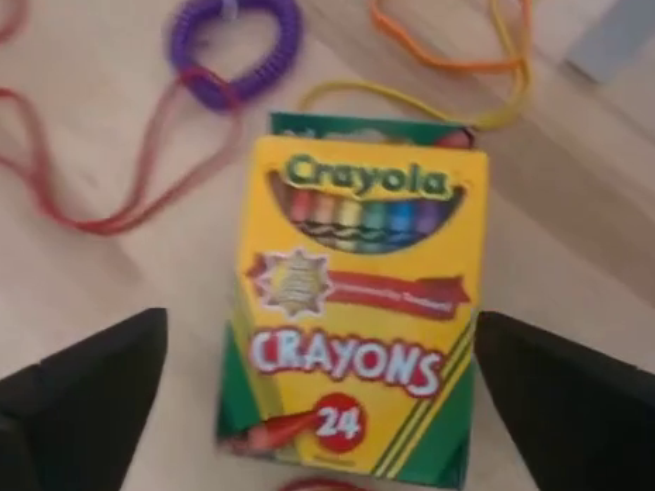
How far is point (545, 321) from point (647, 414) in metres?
0.098

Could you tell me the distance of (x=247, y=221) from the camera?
0.453ft

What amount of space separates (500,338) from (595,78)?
120 mm

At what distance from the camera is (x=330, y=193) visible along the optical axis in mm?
138

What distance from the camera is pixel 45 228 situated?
16.9cm

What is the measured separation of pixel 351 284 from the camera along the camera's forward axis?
134 millimetres

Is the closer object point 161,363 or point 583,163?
point 161,363

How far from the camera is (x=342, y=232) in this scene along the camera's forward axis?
0.447ft

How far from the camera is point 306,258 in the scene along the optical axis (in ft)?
0.444

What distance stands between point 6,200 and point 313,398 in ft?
0.476

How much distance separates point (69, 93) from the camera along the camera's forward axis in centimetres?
17.7

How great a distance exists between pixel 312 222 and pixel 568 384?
0.079 m

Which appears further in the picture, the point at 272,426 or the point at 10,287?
the point at 10,287

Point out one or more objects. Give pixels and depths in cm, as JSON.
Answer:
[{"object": "crayon box", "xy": [361, 317], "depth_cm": 13.2}]

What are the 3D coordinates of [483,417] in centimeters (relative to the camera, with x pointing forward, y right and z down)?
(15.5, 5.1, 5.7)

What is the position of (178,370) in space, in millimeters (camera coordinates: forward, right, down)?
(160, -54, 45)

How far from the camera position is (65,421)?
63 millimetres

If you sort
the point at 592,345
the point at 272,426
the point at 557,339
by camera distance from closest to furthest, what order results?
1. the point at 557,339
2. the point at 272,426
3. the point at 592,345
